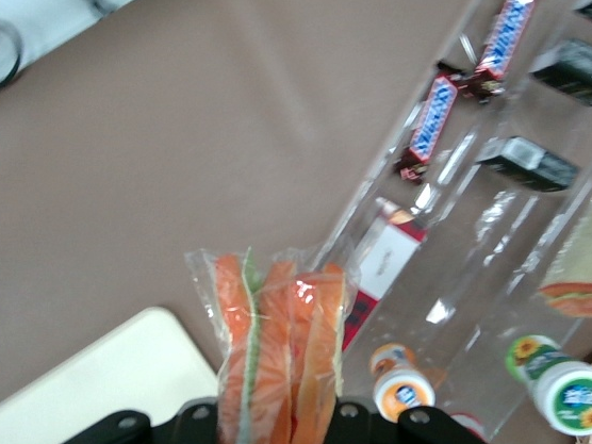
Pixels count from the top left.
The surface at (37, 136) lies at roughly 0.57 meters from the camera.
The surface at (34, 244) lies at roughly 0.59 meters from the camera.
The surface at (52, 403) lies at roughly 0.61 meters from the camera.
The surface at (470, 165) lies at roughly 0.51 meters from the camera.
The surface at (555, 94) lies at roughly 0.49 meters from the camera.
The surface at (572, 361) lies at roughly 0.32 meters from the camera.
